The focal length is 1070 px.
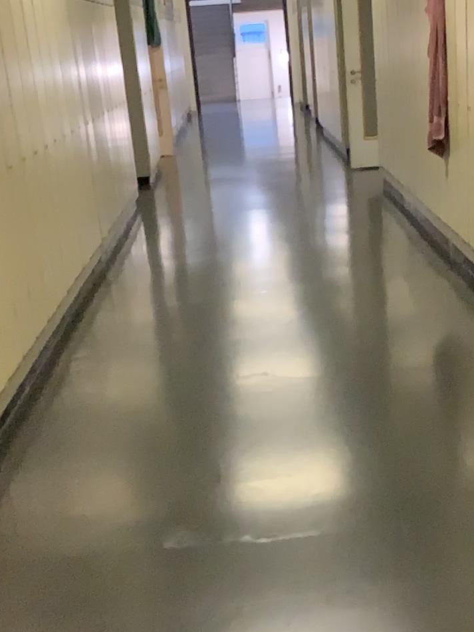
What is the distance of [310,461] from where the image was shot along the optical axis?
12.3 ft

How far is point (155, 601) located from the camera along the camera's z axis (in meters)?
2.91

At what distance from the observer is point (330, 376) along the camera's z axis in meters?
4.60

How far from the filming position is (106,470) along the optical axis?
12.6ft

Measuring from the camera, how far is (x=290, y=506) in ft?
11.2

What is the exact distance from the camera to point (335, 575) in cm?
293
